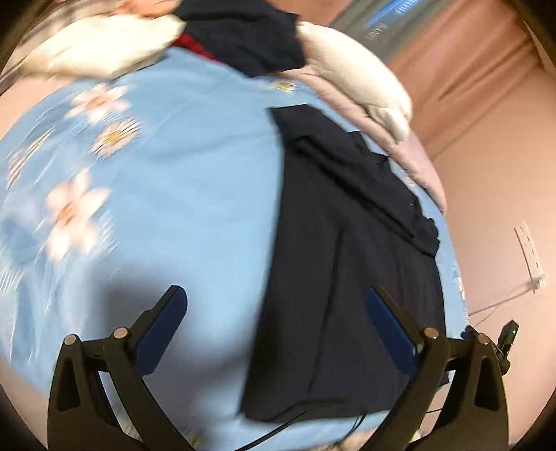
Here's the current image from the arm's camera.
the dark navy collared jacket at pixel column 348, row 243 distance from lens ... 306 millimetres.
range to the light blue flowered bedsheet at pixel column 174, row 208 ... 196 millimetres.
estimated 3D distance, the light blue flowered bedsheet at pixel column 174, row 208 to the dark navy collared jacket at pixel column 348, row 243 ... 238 millimetres.
